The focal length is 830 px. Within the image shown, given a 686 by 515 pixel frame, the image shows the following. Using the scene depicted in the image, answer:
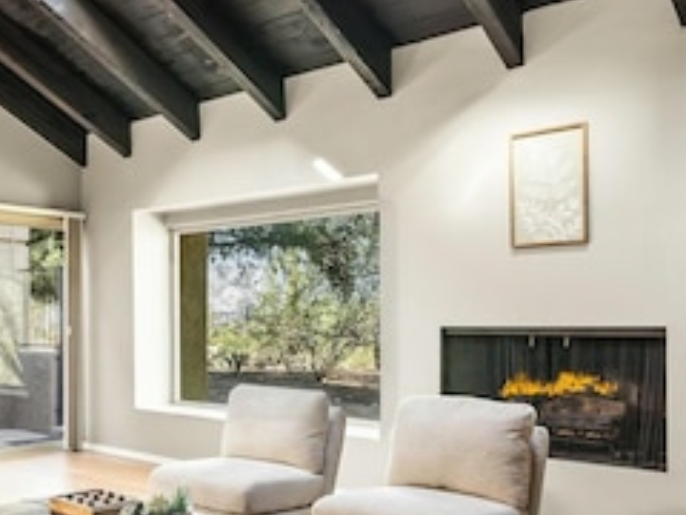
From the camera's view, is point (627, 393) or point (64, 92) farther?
point (64, 92)

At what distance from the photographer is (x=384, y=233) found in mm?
5095

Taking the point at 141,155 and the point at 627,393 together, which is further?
the point at 141,155

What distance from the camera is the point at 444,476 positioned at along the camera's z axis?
332 centimetres

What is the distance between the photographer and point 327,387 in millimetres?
5791

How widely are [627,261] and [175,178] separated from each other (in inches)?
134

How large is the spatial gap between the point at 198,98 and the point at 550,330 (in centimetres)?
312

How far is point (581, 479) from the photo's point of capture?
4.31 m

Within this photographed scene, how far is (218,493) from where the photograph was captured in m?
3.51

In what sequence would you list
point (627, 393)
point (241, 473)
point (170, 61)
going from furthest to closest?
point (170, 61)
point (627, 393)
point (241, 473)

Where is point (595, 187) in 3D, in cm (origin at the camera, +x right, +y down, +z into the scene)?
(125, -34, 435)

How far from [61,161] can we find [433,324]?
146 inches

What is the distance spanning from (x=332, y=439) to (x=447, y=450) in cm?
75

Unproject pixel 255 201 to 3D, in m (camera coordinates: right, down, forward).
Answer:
(-0.66, -0.40, 6.06)

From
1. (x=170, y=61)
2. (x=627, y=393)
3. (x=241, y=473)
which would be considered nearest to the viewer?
(x=241, y=473)

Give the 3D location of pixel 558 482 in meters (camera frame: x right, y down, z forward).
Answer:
(1.10, 1.18, 4.38)

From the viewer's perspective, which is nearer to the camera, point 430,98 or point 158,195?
point 430,98

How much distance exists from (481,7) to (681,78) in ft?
3.27

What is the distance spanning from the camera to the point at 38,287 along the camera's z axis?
674cm

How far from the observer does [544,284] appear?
449 cm

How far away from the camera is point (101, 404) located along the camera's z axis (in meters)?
6.69

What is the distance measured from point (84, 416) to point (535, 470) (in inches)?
184

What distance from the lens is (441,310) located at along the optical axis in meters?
4.83
